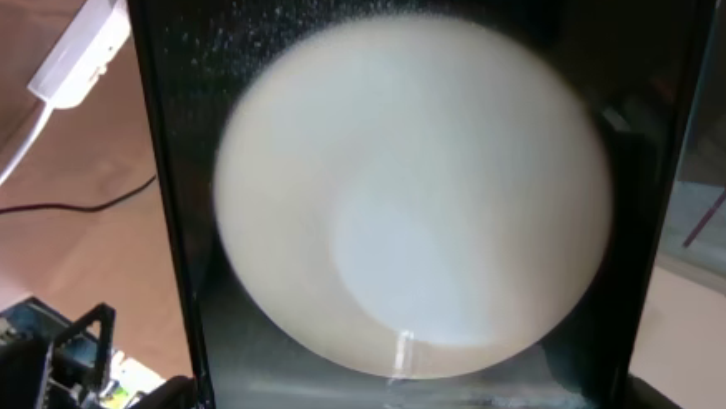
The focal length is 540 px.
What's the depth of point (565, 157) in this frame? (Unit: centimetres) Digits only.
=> 7.2
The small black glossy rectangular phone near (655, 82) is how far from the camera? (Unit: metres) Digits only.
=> 0.067
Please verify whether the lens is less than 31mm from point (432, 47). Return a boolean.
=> false
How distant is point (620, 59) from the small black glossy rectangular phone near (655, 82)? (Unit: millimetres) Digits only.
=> 6
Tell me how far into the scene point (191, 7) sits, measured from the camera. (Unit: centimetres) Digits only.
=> 7.0
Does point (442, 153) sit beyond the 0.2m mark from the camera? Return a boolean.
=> false
